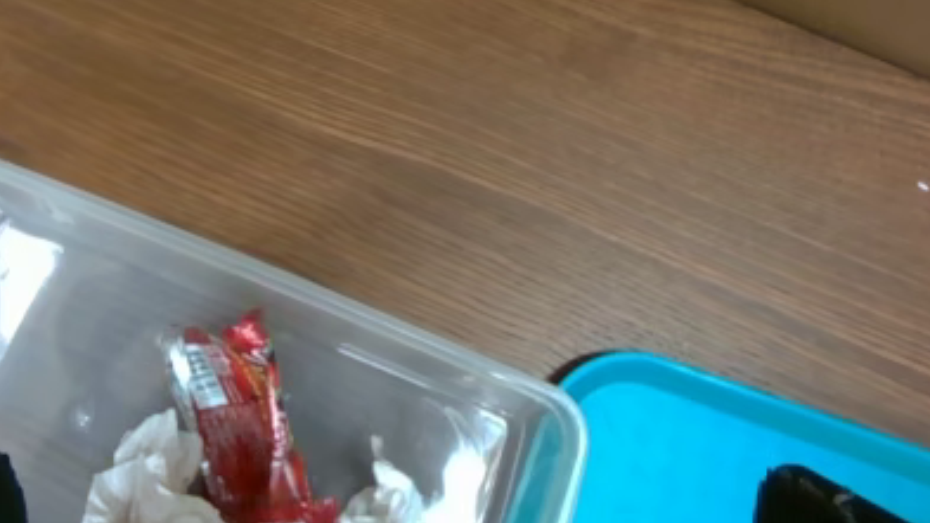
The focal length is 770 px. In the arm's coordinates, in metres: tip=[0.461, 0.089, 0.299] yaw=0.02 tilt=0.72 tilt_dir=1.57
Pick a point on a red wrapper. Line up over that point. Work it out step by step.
Red wrapper: pixel (228, 389)
Going straight down, the gripper lands at: (372, 445)
Error right in the image ≈ -0.069 m
Error up in the image ≈ 0.025 m
Image right, in the arm's axes = (cos(yaw), sin(yaw)) = (cos(0.02), sin(0.02)) = (1.000, 0.020)
Image up, in the arm's axes = (-sin(yaw), cos(yaw)) = (-0.020, 1.000)
Move = error right * image right + error up * image up = -0.069 * (1.000, 0.020) + 0.025 * (-0.020, 1.000) = (-0.070, 0.024) m
Target = tip + move = (0.461, 0.089) + (-0.070, 0.024) = (0.391, 0.113) m
Length of the move = sqrt((-0.070)^2 + 0.024^2) = 0.074 m
Already lined up (within 0.02 m)? 0.074 >= 0.02, so no
